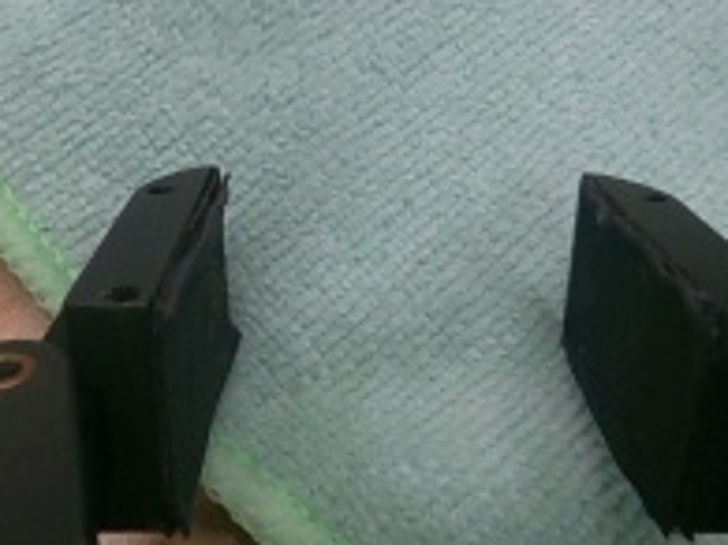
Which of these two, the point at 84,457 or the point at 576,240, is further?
the point at 576,240

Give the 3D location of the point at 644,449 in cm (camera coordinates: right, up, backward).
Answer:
(2.8, -1.7, -8.1)

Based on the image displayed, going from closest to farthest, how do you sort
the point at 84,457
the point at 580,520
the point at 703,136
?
the point at 84,457
the point at 580,520
the point at 703,136

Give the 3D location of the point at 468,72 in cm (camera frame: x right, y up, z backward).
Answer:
(1.5, 2.9, -11.8)

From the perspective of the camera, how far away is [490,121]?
0.115 metres

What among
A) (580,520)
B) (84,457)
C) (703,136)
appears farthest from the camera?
(703,136)

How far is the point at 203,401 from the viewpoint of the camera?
0.082 m

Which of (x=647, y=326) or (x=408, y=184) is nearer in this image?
(x=647, y=326)

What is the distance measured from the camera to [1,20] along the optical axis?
4.17 inches

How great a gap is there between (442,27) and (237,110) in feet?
0.118

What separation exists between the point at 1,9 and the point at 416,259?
6.5 cm

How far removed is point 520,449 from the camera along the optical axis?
0.305ft

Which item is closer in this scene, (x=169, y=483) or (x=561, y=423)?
(x=169, y=483)

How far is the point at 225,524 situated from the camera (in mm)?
92

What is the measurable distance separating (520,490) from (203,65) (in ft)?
0.221

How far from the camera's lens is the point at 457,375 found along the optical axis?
3.81 inches

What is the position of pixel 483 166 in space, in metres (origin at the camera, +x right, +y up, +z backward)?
(0.016, 0.014, -0.110)

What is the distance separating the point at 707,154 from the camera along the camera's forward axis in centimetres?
12.1

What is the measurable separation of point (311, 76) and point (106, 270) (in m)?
0.048

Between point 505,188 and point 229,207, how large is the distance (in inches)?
1.44

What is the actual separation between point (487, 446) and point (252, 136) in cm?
4.9

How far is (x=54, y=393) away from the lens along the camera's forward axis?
0.066 m

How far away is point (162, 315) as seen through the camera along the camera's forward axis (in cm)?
7.1
